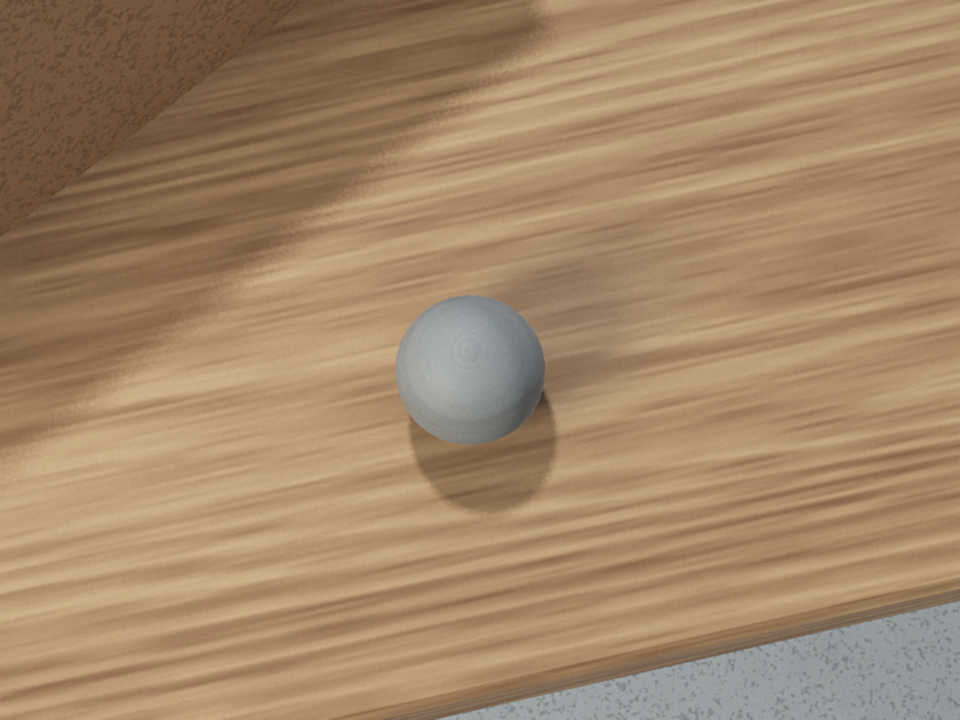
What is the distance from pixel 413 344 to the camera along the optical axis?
0.351 meters

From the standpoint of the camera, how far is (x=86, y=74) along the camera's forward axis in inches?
13.96

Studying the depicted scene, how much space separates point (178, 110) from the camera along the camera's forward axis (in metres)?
0.389

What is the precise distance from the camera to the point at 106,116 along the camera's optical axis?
1.225 feet

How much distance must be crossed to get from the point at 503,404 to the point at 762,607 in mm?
65

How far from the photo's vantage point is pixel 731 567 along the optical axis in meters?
0.363

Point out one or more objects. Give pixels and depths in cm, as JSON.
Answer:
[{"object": "ball", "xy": [470, 370], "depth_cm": 34.5}]

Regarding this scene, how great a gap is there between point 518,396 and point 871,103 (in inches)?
4.03

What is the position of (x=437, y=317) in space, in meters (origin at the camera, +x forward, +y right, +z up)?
(0.351, -0.008, 0.008)

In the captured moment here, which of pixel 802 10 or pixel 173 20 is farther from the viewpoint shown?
pixel 802 10

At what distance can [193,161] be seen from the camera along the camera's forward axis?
386 millimetres

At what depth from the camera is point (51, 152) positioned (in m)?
0.369

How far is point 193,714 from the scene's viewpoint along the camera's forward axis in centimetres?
35.6

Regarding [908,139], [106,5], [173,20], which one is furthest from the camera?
[908,139]

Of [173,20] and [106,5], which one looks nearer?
[106,5]

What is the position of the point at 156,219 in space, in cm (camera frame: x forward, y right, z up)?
(38.3, -6.6, 2.9)

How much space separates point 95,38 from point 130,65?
1.8 centimetres

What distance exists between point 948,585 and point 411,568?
0.103m
